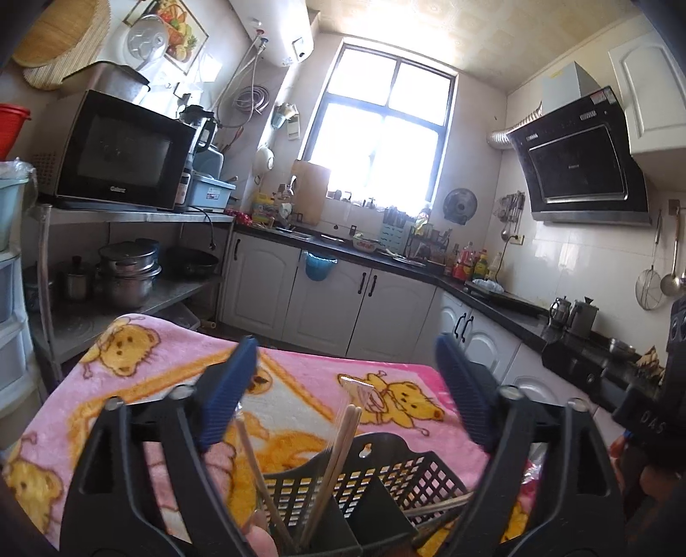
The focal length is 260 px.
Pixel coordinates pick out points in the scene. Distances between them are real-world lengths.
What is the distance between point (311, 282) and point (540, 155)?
60.56 inches

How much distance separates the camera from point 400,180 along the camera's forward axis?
206.4 cm

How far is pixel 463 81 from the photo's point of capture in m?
1.834

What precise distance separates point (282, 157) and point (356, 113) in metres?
0.757

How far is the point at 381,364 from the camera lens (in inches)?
25.09

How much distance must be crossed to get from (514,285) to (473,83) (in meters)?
1.952

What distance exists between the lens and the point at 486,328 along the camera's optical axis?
3.061ft

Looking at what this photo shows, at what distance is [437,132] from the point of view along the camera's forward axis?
2.003m

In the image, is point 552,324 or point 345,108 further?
point 345,108

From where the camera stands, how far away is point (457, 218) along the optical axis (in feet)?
6.459

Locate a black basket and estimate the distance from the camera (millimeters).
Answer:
(385,471), 193 millimeters

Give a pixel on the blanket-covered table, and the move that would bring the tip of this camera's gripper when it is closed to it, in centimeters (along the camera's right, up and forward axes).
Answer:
(300, 376), offset (-8.3, -17.1, 36.1)

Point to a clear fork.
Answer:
(364,391)

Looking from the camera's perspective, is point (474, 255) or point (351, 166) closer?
point (474, 255)

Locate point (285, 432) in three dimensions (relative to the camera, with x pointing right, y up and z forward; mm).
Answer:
(-84, -234, 332)

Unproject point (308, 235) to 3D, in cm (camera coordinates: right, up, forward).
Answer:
(-23.7, 26.6, 184.0)

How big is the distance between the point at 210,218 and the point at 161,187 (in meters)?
0.522

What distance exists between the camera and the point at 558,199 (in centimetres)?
106.7

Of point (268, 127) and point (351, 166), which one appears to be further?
point (351, 166)

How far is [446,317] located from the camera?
4.278ft
